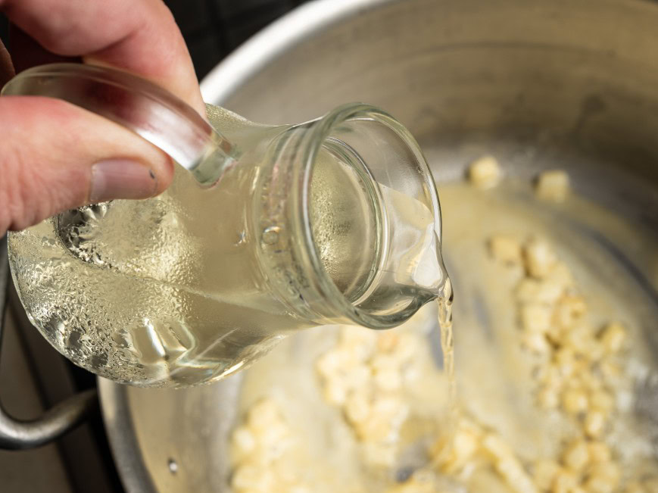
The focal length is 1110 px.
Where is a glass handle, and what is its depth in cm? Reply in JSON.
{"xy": [134, 113], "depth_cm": 21.8}
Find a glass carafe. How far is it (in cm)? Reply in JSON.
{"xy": [228, 235], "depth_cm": 23.0}
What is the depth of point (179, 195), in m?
0.23
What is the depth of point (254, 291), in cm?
23.3
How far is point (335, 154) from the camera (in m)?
0.25
